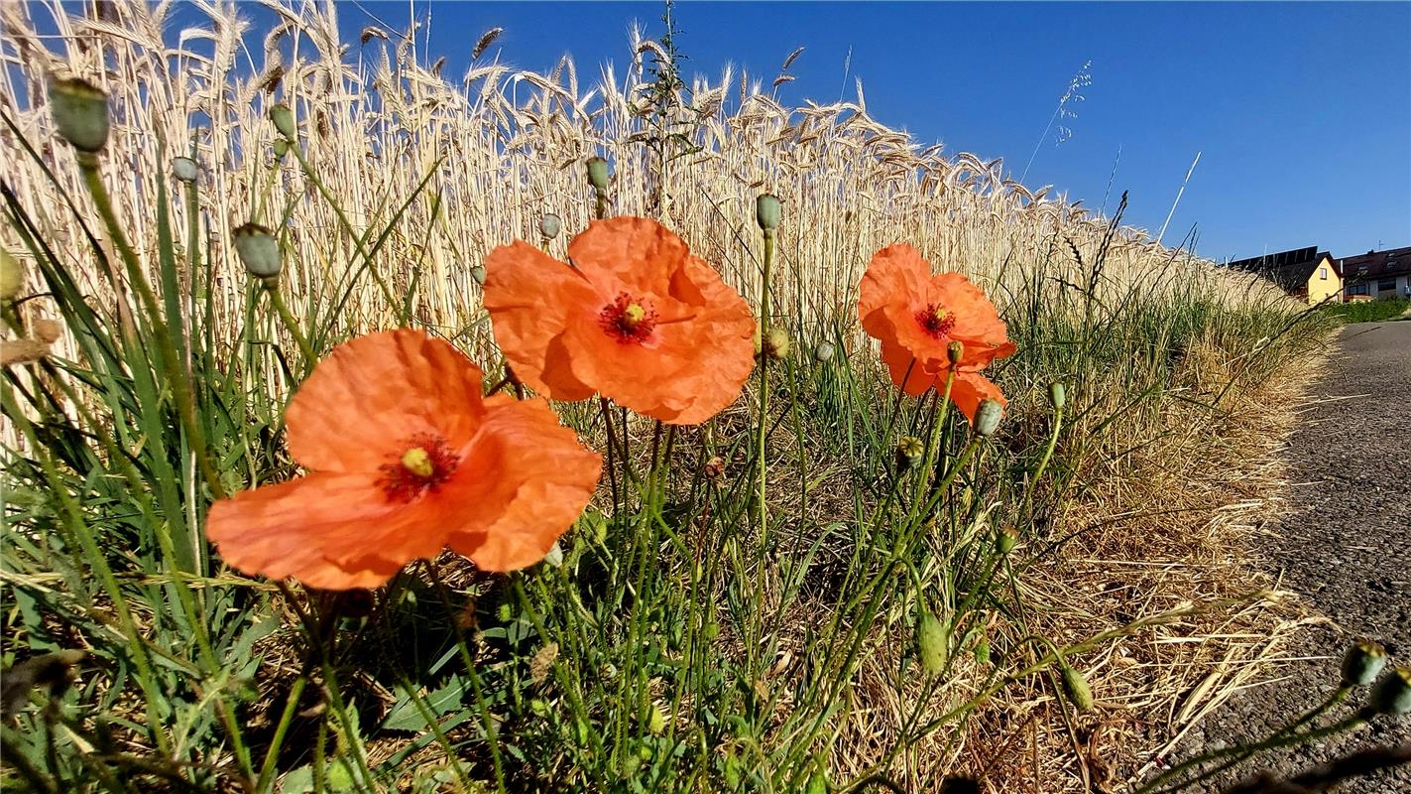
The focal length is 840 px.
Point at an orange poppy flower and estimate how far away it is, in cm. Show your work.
Location: (408, 470)
Edge pixels: (213, 504), (597, 454)
Size in the image = √((597 - 213)² + (504 - 454)²) = 387 px
Real size ≈ 7.4 cm
Distance = focal length · real size / size in the image = 840 · 7.4 / 387 = 16.1 cm
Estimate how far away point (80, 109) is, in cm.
13.0
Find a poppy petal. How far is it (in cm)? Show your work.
Location: (383, 400)
Edge pixels: (290, 431), (479, 369)
Size in the image = √((479 - 290)² + (431 - 369)²) = 199 px
Real size ≈ 4.0 cm
Distance = focal length · real size / size in the image = 840 · 4.0 / 199 = 16.9 cm
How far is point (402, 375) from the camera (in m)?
0.17
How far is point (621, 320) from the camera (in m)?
0.21
